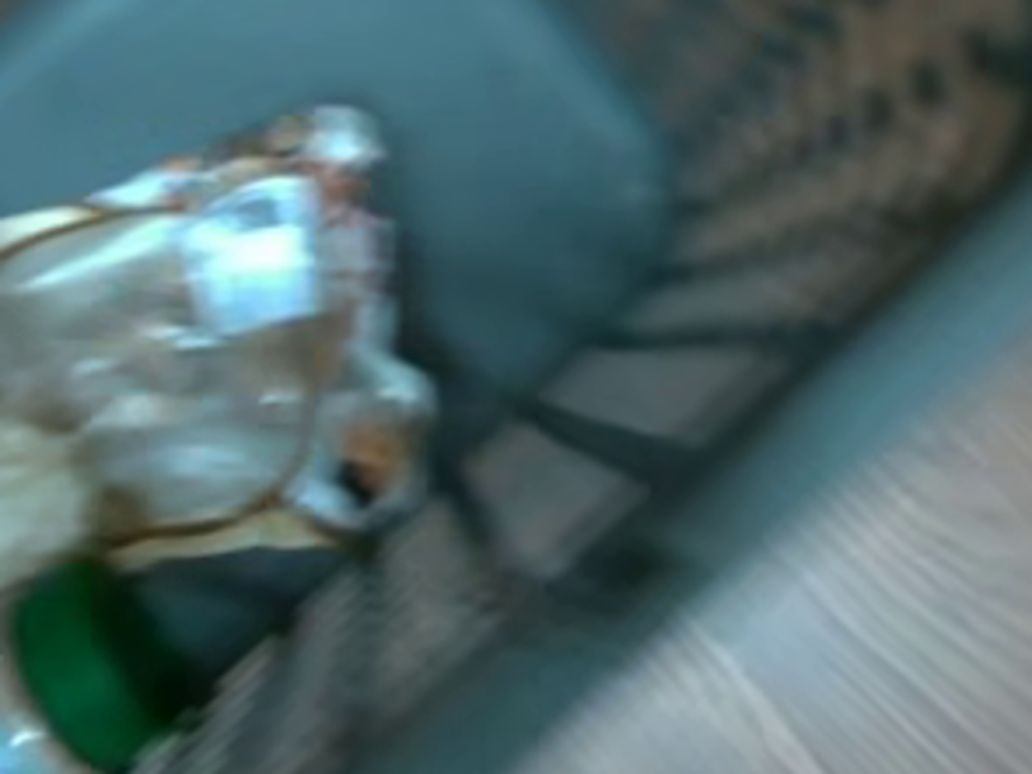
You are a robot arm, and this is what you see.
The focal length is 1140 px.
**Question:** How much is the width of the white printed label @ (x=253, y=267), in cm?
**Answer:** Just about 4.1 centimetres.

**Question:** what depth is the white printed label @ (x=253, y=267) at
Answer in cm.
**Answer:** Looks like 38.9 centimetres.

